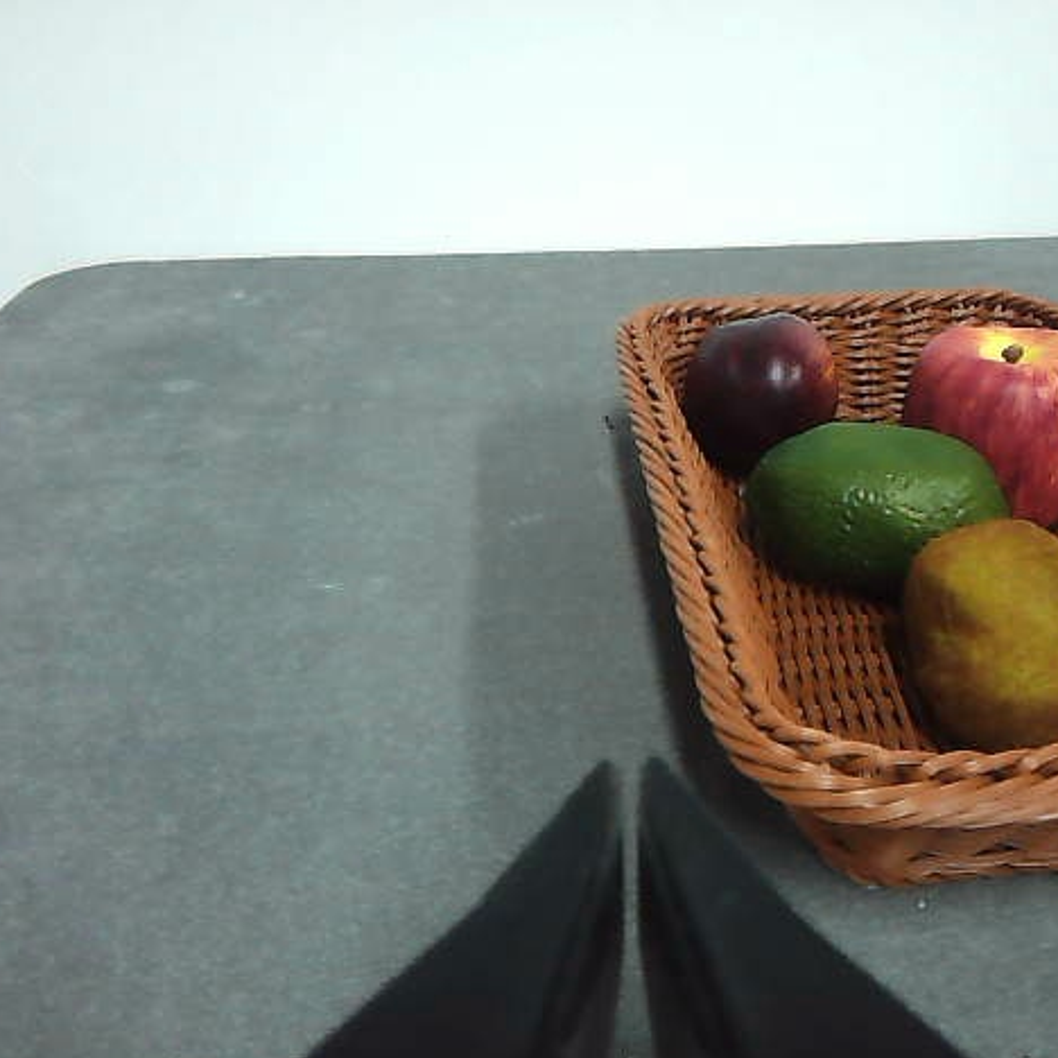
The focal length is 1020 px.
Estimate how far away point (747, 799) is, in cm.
28.1
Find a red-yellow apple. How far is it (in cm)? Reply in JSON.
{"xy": [1025, 394], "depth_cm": 34.1}
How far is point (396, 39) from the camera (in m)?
0.62
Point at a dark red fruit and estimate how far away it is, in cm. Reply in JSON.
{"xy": [762, 371], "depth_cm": 38.1}
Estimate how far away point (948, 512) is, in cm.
31.2
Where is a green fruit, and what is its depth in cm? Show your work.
Pixel: (848, 498)
Endpoints: (774, 562), (950, 439)
Span in the image = sqrt((950 - 774)**2 + (562 - 439)**2) = 215 px
Physical span ~ 6.8 cm
Distance from the camera = focal length * physical span / span in the image = 1020 * 6.8 / 215 = 32.3 cm
